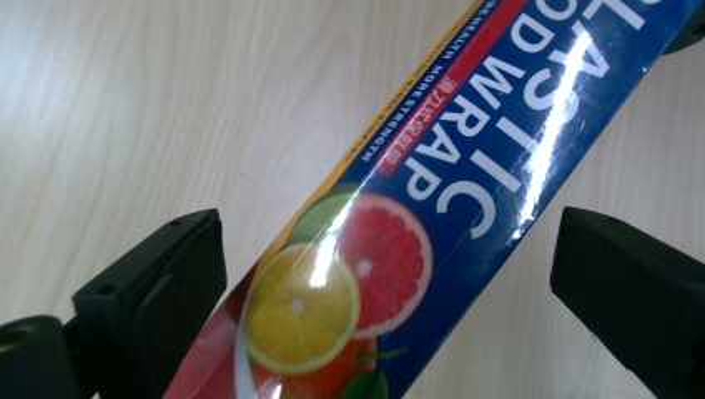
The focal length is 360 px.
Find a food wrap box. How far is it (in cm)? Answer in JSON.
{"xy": [333, 321], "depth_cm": 8.9}
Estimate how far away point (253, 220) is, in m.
0.22
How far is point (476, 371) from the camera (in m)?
0.20
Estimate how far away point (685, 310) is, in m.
0.06
